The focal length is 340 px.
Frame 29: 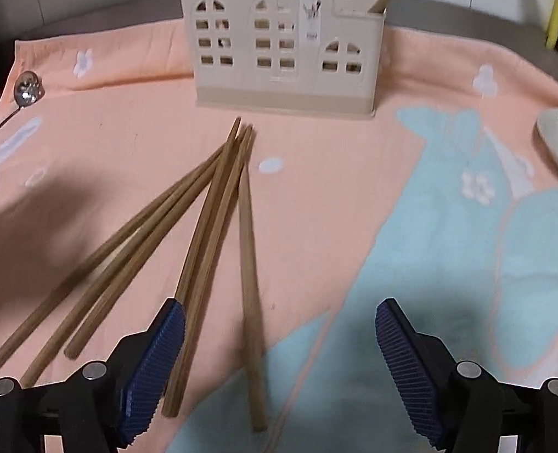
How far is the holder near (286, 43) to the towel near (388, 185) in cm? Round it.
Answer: 15 cm
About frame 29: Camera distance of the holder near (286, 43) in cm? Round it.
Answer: 27 cm
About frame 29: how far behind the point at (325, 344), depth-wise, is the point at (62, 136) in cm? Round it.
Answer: 16 cm
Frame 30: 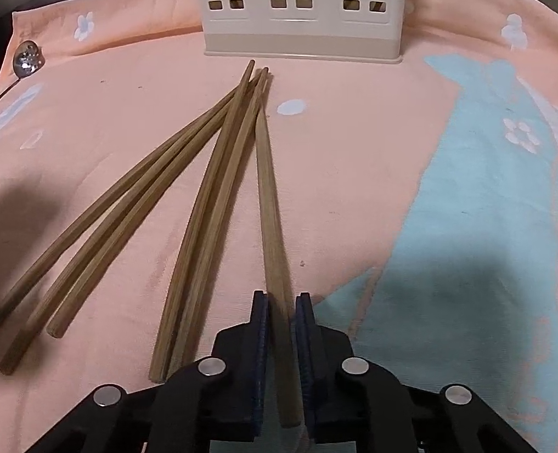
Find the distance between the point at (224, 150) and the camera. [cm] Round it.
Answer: 19 cm
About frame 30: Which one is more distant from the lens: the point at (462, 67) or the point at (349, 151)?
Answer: the point at (462, 67)
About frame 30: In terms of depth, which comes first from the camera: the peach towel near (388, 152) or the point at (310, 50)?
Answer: the peach towel near (388, 152)
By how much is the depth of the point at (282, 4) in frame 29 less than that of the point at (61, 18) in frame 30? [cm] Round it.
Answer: 11 cm
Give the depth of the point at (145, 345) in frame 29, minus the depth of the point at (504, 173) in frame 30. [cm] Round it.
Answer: -8 cm
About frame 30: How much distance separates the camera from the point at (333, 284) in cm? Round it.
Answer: 14 cm
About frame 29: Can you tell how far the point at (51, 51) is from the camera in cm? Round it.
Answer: 39 cm
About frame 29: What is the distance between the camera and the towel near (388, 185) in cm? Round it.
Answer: 24 cm
